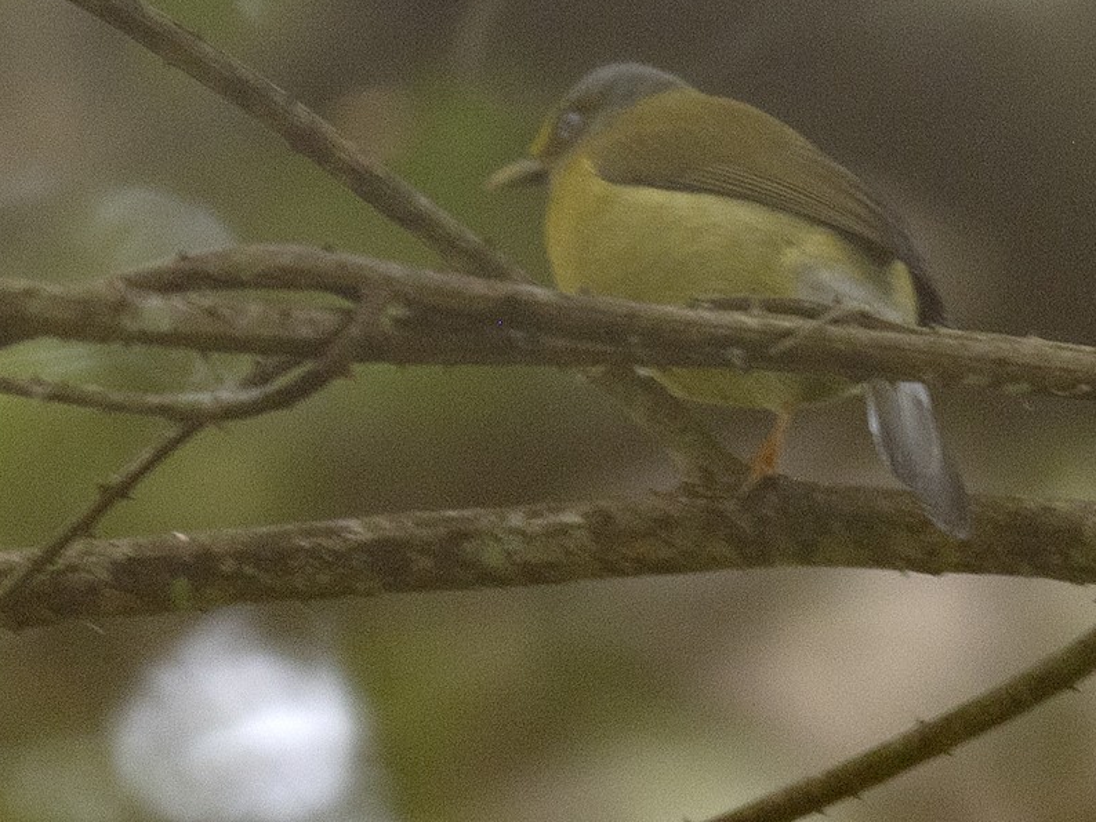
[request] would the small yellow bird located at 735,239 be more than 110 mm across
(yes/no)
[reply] No.
